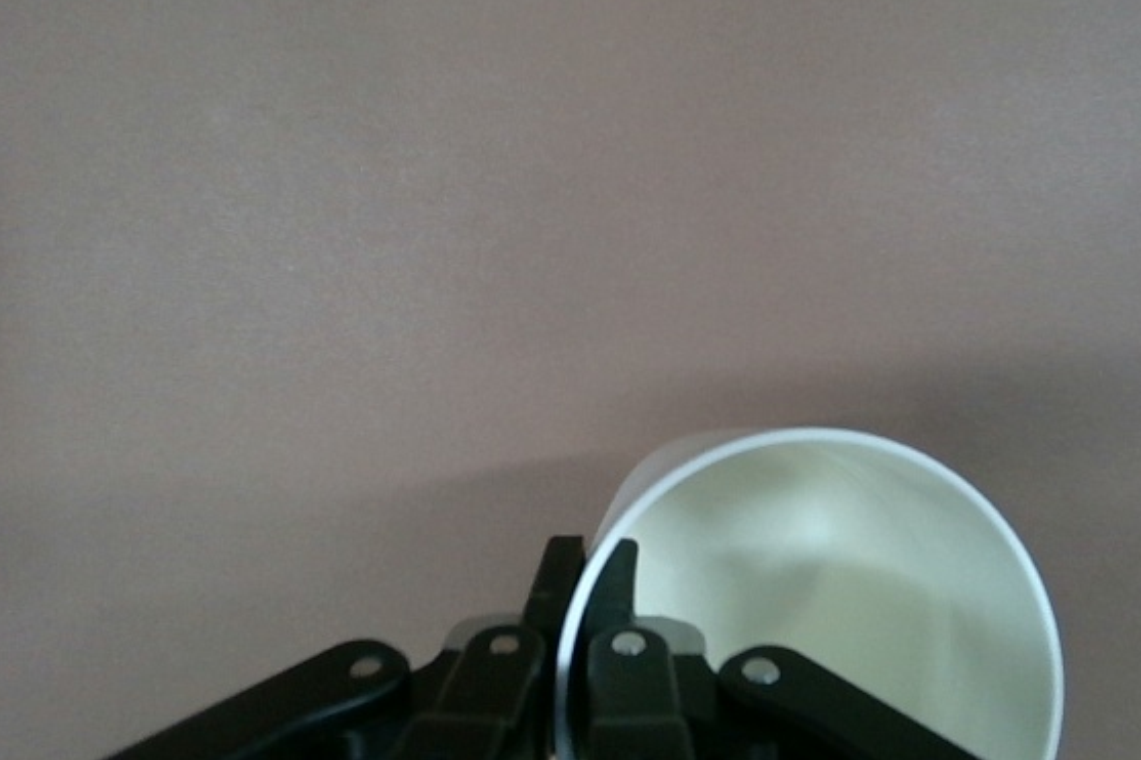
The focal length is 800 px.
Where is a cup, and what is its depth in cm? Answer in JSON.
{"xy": [832, 545], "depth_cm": 19.5}
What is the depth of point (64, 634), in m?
0.25
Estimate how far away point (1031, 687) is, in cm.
14.2
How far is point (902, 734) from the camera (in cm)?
9.9
